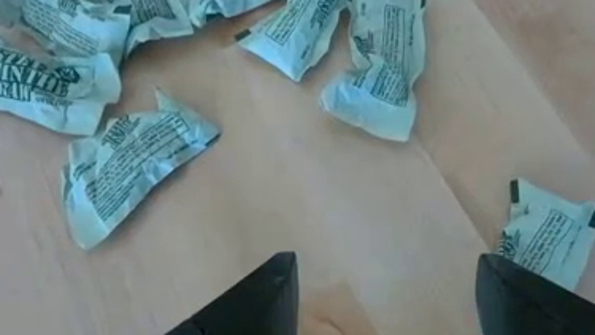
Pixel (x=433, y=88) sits 17.4 cm from the camera.
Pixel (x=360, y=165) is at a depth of 16.8 cm.
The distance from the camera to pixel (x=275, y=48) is 17.7 cm.
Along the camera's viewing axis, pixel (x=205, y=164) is 17.3 cm out.
